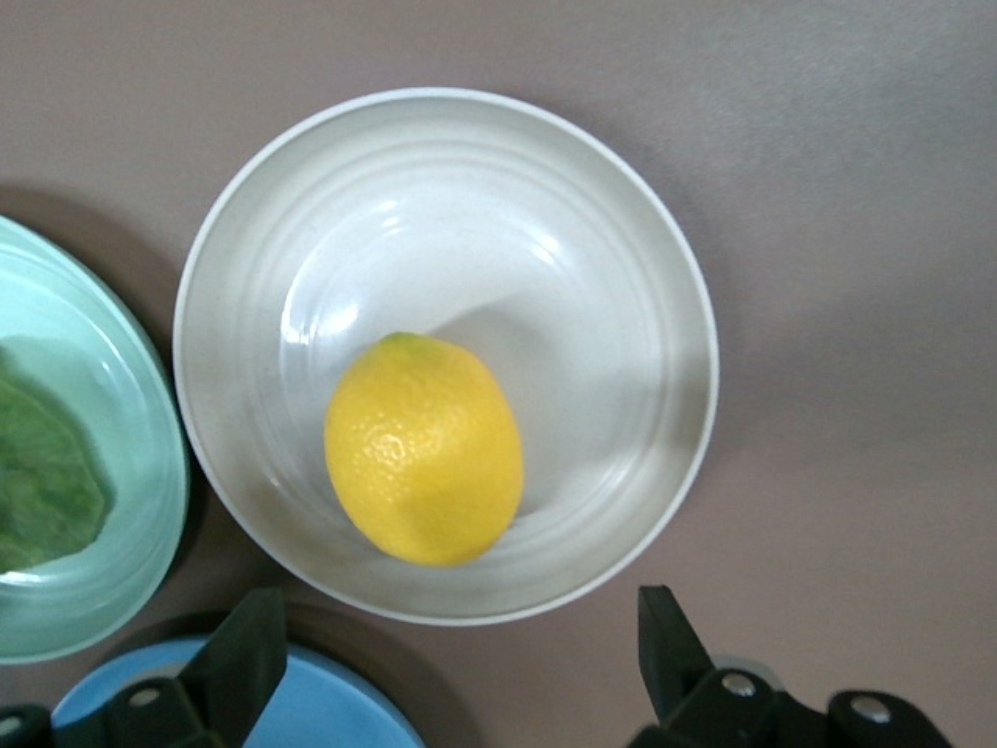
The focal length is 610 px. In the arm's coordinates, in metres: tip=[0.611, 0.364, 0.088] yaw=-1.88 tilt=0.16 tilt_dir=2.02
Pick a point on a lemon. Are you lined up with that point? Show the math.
Lemon: pixel (424, 449)
Spot straight below the gripper: (478, 540)
Error right in the picture ≈ -0.015 m
Error up in the picture ≈ 0.034 m
Picture right, in the arm's axes = (cos(yaw), sin(yaw)) = (cos(-1.88), sin(-1.88)) = (-0.304, -0.953)
Picture up, in the arm's axes = (-sin(yaw), cos(yaw)) = (0.953, -0.304)
Move = error right · picture right + error up · picture up = -0.015 · (-0.304, -0.953) + 0.034 · (0.953, -0.304) = (0.037, 0.004) m
New position = tip + move = (0.611, 0.364) + (0.037, 0.004) = (0.648, 0.368) m
Distance to move = √(0.037² + 0.004²) = 0.037 m
Lined up (within 0.02 m)? 0.037 ≥ 0.02, so no
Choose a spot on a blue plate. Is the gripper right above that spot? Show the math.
Blue plate: pixel (312, 717)
Spot straight below the gripper: (478, 540)
Error right in the picture ≈ -0.082 m
Error up in the picture ≈ -0.110 m
Picture right, in the arm's axes = (cos(yaw), sin(yaw)) = (cos(-1.88), sin(-1.88)) = (-0.304, -0.953)
Picture up, in the arm's axes = (-sin(yaw), cos(yaw)) = (0.953, -0.304)
Move = error right · picture right + error up · picture up = -0.082 · (-0.304, -0.953) + (-0.110) · (0.953, -0.304) = (-0.080, 0.112) m
New position = tip + move = (0.611, 0.364) + (-0.080, 0.112) = (0.531, 0.476) m
Distance to move = √((-0.080)² + 0.112²) = 0.138 m
Lined up (within 0.02 m)? 0.138 ≥ 0.02, so no
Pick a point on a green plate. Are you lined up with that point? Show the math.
Green plate: pixel (109, 468)
Spot straight below the gripper: (478, 540)
Error right in the picture ≈ -0.167 m
Error up in the picture ≈ 0.000 m
Picture right, in the arm's axes = (cos(yaw), sin(yaw)) = (cos(-1.88), sin(-1.88)) = (-0.304, -0.953)
Picture up, in the arm's axes = (-sin(yaw), cos(yaw)) = (0.953, -0.304)
Move = error right · picture right + error up · picture up = -0.167 · (-0.304, -0.953) + 0.000 · (0.953, -0.304) = (0.051, 0.159) m
New position = tip + move = (0.611, 0.364) + (0.051, 0.159) = (0.662, 0.523) m
Distance to move = √(0.051² + 0.159²) = 0.167 m
Lined up (within 0.02 m)? 0.167 ≥ 0.02, so no
